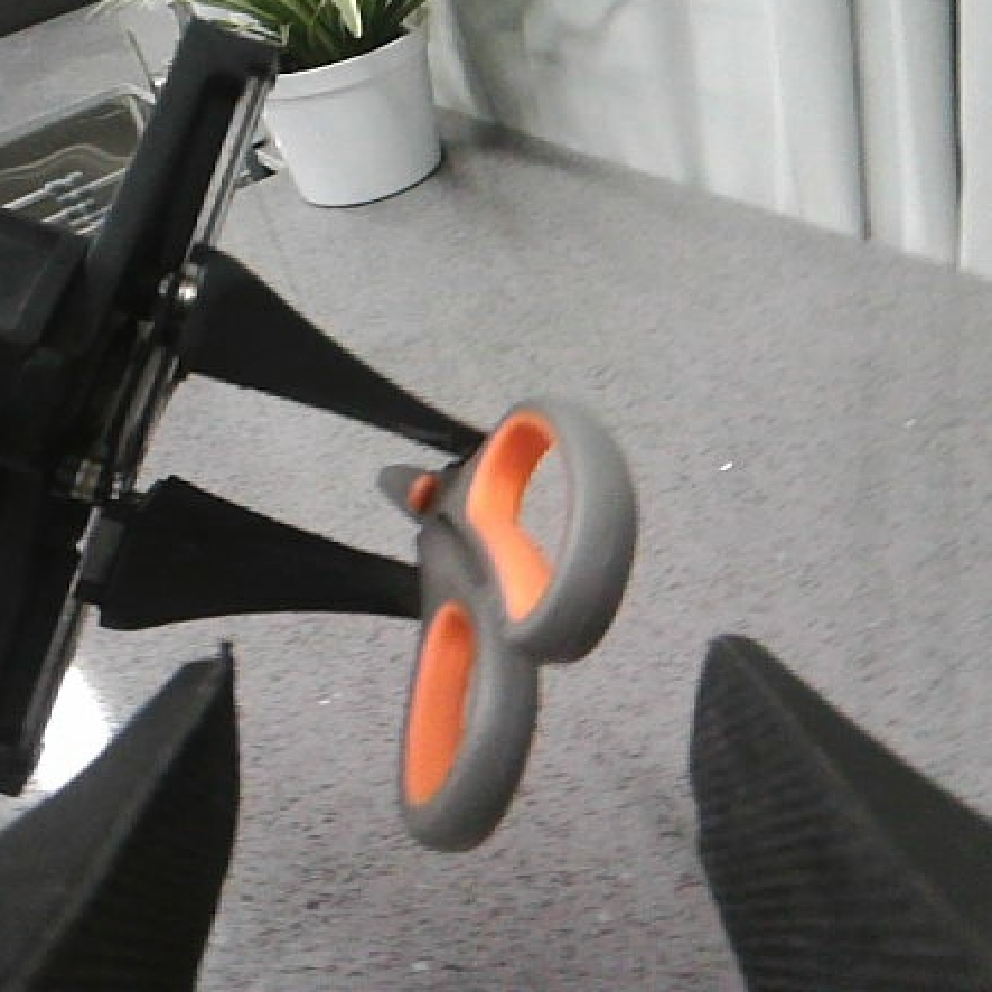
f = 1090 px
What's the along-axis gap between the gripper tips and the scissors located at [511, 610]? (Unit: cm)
approx. 5.3cm
